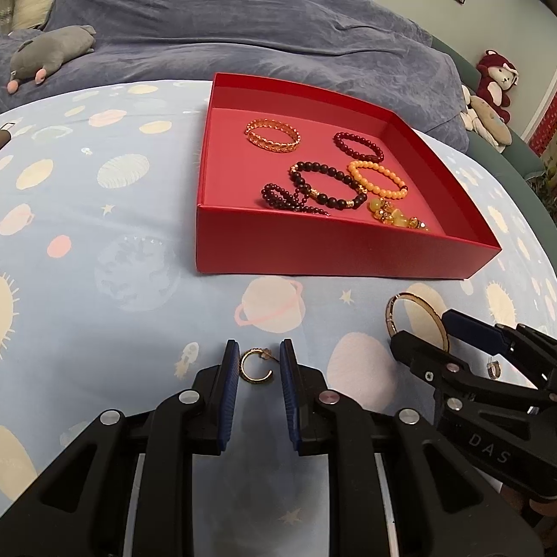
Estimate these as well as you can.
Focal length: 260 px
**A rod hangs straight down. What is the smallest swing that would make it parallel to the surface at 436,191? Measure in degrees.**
2

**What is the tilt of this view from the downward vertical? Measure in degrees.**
35

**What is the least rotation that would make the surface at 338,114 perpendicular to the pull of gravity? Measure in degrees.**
85

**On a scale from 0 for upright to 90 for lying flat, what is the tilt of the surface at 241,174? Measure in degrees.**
88

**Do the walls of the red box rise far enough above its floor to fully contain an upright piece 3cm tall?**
Yes.

